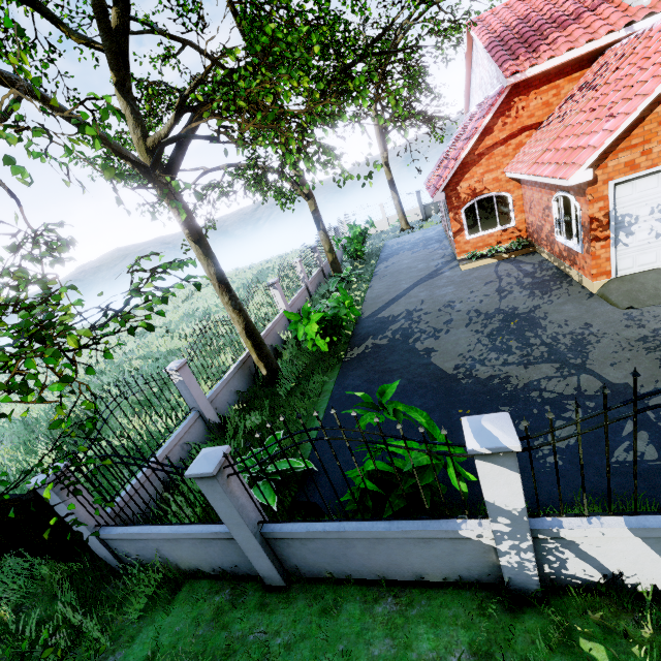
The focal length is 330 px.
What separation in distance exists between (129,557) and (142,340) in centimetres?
1968

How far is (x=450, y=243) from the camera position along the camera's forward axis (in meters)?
18.3

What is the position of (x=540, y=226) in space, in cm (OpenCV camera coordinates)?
(786, -388, 1237)

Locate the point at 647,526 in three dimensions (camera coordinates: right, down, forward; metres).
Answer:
(2.97, 1.84, 3.10)

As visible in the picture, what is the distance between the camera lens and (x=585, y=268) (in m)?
9.45

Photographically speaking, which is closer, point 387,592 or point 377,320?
point 387,592

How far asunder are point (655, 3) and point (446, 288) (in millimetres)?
10660

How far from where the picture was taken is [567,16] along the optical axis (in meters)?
12.2

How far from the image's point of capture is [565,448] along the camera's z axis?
17.8 feet

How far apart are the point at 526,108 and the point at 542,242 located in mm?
5038

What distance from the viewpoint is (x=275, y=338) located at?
514 inches

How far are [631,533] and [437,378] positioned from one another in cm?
518

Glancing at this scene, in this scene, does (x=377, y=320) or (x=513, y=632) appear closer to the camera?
(x=513, y=632)

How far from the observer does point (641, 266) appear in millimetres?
8836

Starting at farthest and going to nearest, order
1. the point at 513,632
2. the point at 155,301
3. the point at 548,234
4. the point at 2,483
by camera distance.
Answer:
1. the point at 548,234
2. the point at 513,632
3. the point at 2,483
4. the point at 155,301

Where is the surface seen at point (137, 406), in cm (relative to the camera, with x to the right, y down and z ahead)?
(-677, 267, 1162)

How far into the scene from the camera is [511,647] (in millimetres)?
3406

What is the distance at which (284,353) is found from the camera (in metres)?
12.4

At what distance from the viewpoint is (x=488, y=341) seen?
353 inches

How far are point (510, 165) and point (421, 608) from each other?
1441 cm

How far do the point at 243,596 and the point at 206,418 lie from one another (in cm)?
454

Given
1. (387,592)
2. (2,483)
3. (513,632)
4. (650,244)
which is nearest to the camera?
(2,483)

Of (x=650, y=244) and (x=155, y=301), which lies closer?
(x=155, y=301)
